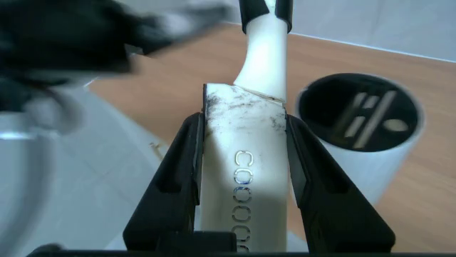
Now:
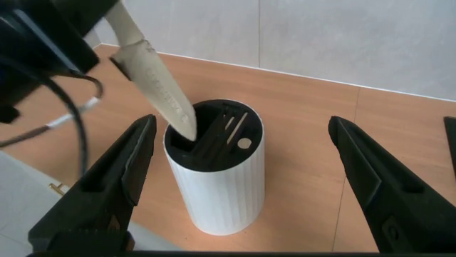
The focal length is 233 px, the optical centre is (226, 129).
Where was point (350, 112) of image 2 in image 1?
out of view
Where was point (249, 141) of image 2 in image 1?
[403, 123]
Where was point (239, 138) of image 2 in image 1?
[386, 119]
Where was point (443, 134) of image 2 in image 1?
out of view
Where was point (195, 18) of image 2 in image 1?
out of view
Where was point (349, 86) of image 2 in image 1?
out of view
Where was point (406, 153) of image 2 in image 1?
out of view
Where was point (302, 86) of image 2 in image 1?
[429, 69]
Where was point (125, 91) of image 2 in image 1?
[217, 64]
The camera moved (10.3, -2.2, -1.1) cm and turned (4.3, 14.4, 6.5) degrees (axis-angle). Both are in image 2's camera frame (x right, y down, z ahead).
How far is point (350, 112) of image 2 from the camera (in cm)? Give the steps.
Match in image 1: out of view, so can't triangulate
Depth by eye ≈ 63.7 cm
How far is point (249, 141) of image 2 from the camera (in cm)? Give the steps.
Match in image 1: (403, 123)
Lens distortion: small
Corrected for the turn = (403, 123) rotated by (-4.3, -14.4, -6.5) degrees = (323, 126)
Parallax in x = 323 - 249 = 74 px
Pixels from centre = 323 - 226 = 97 px
Depth = (focal length · move right - pixels from centre · move ahead) / parallax = (233 · 10.3 - 97 · (-1.1)) / 74 = (2399.9 - (-106.7)) / 74 = 2506.6 / 74 = 33.9 cm
